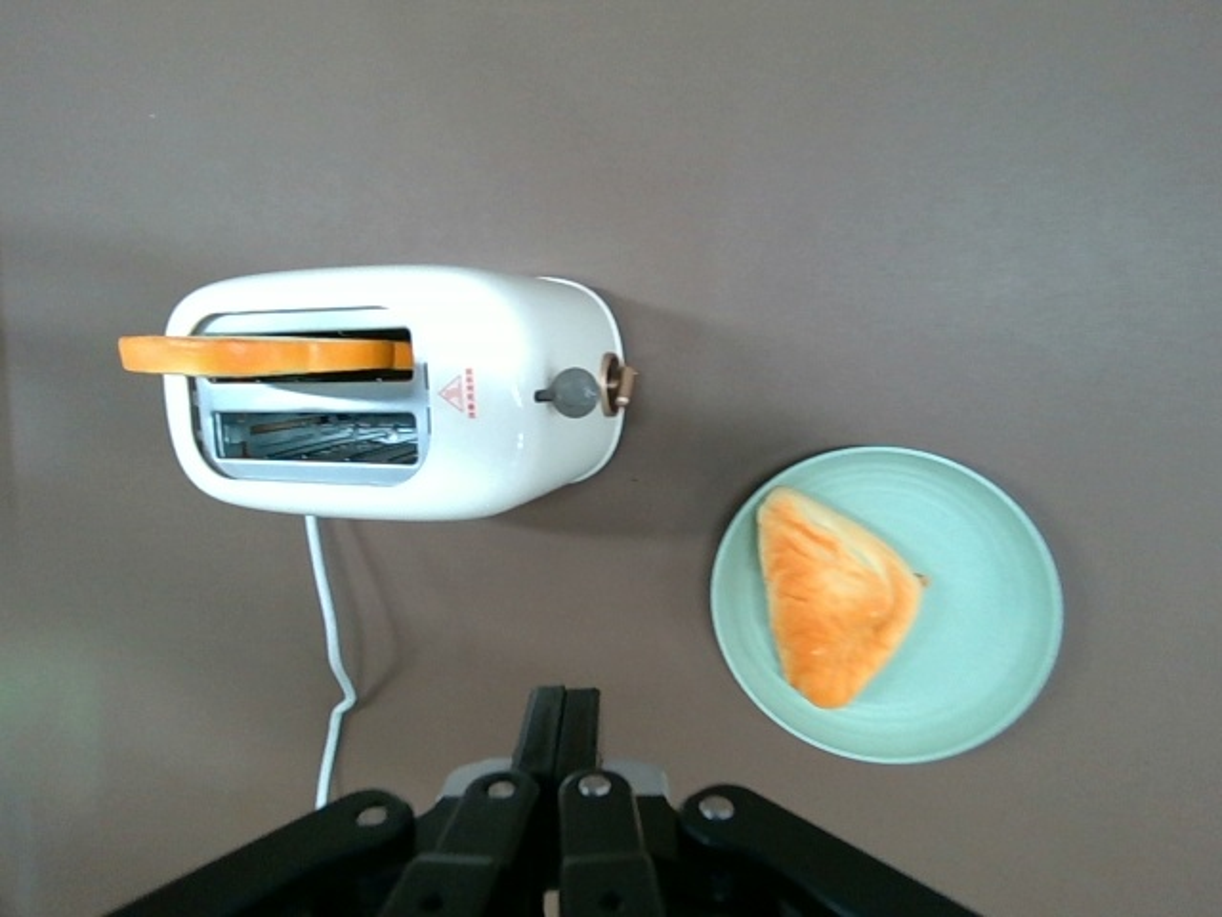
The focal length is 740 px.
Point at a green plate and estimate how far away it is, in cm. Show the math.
Location: (974, 660)
Opposite edges: (713, 605), (1062, 605)
Apparent size = 1062 − 713 = 349 px
Real size ≈ 20.3 cm
Depth = focal length × real size ÷ apparent size = 740 × 20.3 ÷ 349 = 43.0 cm
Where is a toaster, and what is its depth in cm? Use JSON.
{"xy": [506, 400], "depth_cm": 34.7}
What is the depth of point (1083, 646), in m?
0.432
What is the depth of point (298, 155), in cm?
54.3
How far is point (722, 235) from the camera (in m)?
0.460
